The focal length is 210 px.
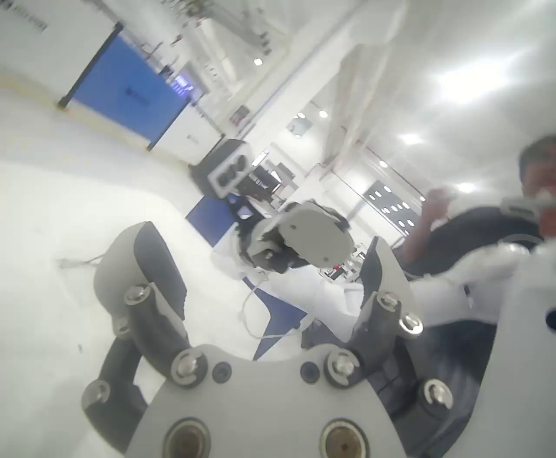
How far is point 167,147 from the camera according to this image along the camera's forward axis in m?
3.726

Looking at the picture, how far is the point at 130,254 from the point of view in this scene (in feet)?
0.268

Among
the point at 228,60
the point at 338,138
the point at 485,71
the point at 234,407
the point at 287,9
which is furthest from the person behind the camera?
the point at 338,138

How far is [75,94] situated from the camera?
87.33 inches

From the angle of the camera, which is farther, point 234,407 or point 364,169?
point 364,169

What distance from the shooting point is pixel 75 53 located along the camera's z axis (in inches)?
76.35

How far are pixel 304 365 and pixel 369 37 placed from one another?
548.6 centimetres

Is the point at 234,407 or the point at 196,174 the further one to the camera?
the point at 196,174

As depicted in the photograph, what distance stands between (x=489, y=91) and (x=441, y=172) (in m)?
2.346

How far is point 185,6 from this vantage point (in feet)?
12.594

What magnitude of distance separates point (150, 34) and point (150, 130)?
2450mm

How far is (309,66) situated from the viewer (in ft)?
12.856

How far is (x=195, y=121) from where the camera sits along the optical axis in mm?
3752

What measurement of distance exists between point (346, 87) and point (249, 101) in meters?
2.941

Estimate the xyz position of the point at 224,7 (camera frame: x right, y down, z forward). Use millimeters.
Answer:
(-909, -4370, 3799)

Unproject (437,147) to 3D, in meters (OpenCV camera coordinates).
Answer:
(4.233, -2.057, 5.057)

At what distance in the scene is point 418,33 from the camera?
12.066ft

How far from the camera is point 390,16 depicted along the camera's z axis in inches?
132.22

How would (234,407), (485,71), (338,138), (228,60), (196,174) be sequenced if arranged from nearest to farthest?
1. (234,407)
2. (196,174)
3. (485,71)
4. (228,60)
5. (338,138)

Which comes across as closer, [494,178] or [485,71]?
[485,71]

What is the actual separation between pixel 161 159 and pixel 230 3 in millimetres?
3389

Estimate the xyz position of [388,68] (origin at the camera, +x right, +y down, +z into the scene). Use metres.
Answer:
(2.792, -3.778, 4.641)

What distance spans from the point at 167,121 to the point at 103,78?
108.6 centimetres
